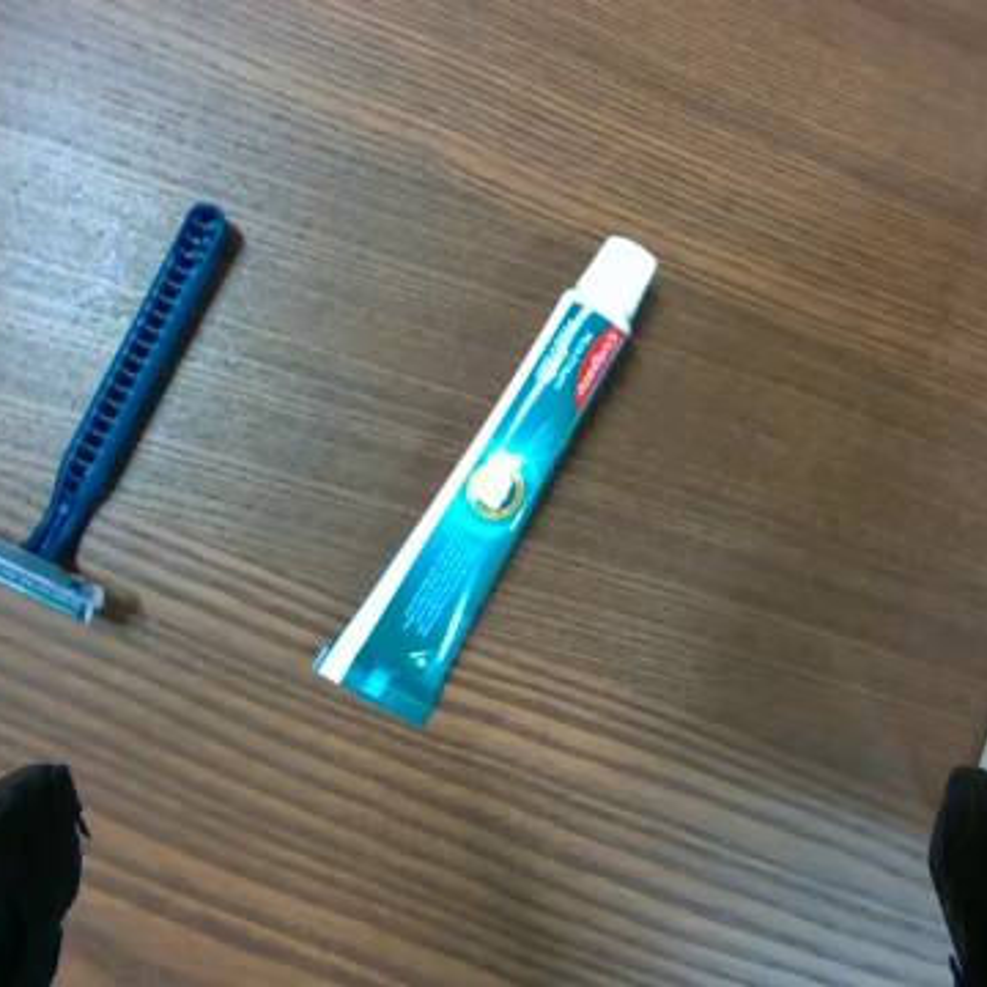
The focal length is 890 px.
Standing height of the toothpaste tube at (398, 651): 22 mm
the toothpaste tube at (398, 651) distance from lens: 244 mm
